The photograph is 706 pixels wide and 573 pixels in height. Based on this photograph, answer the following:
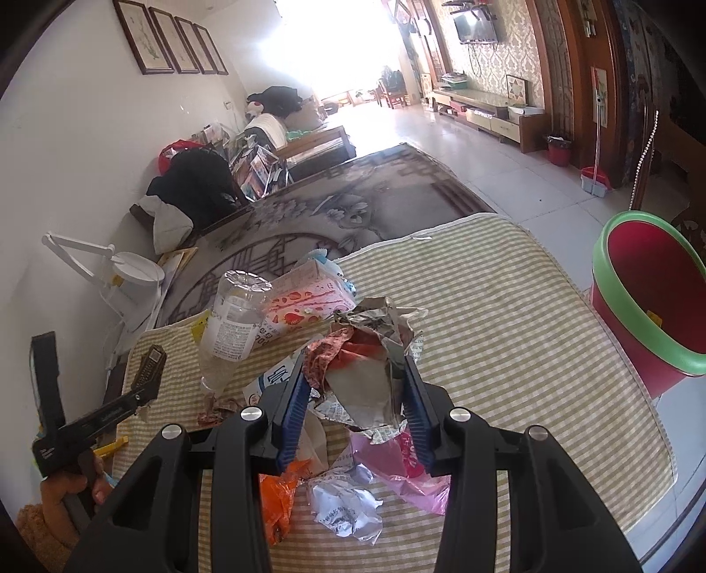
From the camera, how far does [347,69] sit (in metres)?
3.56

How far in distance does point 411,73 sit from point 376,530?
5.28 metres

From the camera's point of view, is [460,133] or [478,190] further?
[460,133]

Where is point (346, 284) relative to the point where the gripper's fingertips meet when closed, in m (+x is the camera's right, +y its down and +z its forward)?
(-0.008, -0.051, 0.180)

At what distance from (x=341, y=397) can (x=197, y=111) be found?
6.610 feet

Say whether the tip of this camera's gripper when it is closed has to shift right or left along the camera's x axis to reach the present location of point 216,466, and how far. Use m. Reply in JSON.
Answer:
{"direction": "left", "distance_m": 0.035}

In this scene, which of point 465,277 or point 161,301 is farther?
point 161,301

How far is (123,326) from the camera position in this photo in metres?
0.55

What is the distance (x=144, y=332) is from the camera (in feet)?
1.49

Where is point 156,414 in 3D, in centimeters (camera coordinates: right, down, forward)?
(-31.8, 18.9, 32.5)

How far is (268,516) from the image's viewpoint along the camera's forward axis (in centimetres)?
16.6

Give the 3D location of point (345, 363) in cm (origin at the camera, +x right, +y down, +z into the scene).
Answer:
(-0.3, 2.7, 10.7)

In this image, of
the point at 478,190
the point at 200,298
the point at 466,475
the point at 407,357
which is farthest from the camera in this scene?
the point at 478,190

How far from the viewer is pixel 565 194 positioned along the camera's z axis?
136.8 centimetres

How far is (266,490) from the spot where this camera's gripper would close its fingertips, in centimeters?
14.8

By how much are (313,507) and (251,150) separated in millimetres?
1754

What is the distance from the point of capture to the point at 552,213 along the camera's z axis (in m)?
1.31

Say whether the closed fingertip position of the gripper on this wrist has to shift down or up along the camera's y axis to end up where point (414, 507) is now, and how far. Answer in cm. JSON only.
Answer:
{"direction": "down", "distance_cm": 14.1}

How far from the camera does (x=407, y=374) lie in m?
0.10

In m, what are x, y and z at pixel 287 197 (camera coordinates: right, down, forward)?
(-0.167, -0.254, 0.642)

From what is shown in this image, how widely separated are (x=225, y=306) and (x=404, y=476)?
8.59 inches

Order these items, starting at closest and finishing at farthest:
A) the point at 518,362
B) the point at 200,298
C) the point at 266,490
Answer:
the point at 266,490, the point at 518,362, the point at 200,298

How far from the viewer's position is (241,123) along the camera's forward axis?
2108 millimetres

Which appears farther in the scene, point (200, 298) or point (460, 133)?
point (460, 133)

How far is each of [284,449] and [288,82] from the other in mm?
3925

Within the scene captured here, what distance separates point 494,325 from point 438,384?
0.285 feet

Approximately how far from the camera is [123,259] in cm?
49.5
